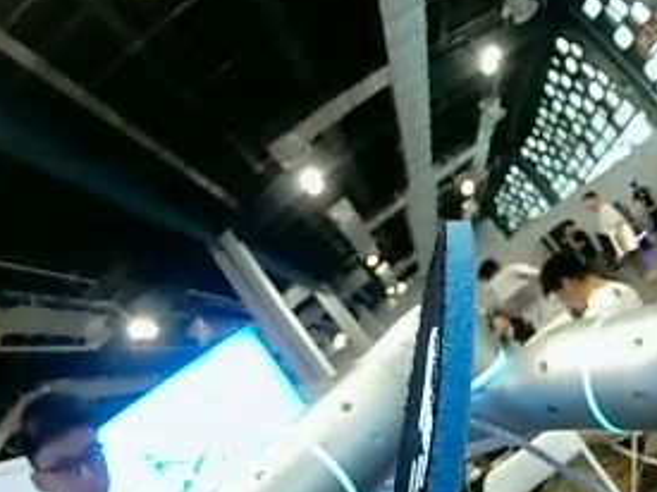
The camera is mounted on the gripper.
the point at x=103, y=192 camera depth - 536 cm
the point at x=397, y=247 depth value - 843 cm
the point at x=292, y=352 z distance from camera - 671 cm
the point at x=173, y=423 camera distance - 178 cm
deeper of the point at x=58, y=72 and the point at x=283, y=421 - the point at x=58, y=72
